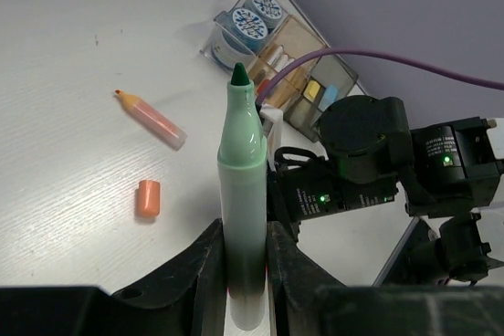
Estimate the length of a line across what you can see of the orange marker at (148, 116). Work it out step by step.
True size: about 10.4 cm
Edge pixels: (115, 90), (183, 143)
Size in pixels = sqrt((183 - 115)^2 + (143 - 90)^2) = 86 px
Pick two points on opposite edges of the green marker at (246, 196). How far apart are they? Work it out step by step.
True size: about 1.4 cm
Edge pixels: (221, 196), (266, 196)
Size in pixels = 266 - 221 = 45 px
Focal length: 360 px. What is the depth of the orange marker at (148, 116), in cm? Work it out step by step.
Depth = focal length * true size / size in pixels = 360 * 10.4 / 86 = 43.5 cm
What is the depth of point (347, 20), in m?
0.761
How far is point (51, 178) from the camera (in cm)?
36.5
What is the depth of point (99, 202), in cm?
38.1
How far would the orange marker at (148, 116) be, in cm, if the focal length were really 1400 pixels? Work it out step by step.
Depth = focal length * true size / size in pixels = 1400 * 10.4 / 86 = 169.3 cm
